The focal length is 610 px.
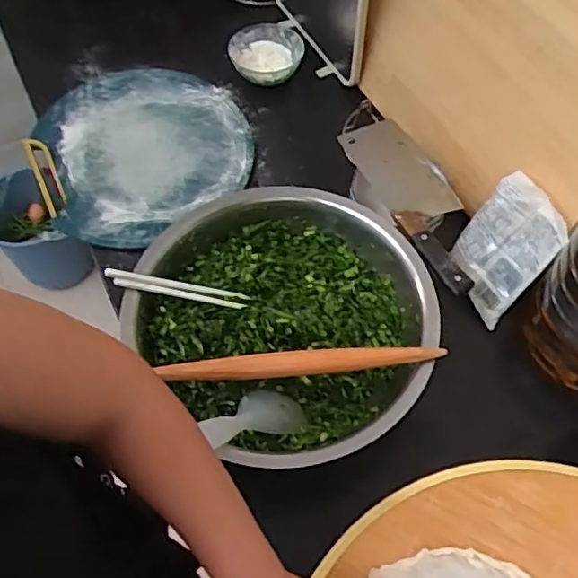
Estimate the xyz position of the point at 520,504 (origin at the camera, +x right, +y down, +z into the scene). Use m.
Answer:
(0.211, 0.197, 0.553)

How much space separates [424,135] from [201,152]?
336 mm

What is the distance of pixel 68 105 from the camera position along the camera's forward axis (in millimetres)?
945

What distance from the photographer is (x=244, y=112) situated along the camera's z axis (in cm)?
94.9

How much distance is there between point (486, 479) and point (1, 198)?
1329 mm

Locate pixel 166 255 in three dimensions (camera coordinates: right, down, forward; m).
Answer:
(-0.147, -0.040, 0.725)

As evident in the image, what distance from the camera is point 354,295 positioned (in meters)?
0.736

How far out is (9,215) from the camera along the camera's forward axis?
1503 mm

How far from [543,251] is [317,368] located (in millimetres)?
301

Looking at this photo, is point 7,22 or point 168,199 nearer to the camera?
point 168,199

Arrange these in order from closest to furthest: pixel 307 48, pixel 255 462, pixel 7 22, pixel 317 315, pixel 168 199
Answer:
pixel 255 462 < pixel 317 315 < pixel 168 199 < pixel 307 48 < pixel 7 22

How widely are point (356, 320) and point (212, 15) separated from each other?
70.8 cm

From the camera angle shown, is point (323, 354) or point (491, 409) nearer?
point (323, 354)

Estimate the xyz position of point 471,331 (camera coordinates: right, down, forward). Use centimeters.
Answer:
(23.4, 5.5, 77.6)

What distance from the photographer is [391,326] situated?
2.368 feet

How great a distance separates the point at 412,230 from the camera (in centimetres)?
73.0

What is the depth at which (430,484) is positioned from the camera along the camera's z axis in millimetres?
562

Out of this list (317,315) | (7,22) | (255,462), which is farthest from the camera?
(7,22)

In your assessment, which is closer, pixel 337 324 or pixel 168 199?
pixel 337 324

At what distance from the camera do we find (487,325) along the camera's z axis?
0.762 m

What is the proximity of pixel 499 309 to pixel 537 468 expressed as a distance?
8.99 inches

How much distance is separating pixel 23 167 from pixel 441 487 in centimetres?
123.5

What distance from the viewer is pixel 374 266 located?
77.3cm
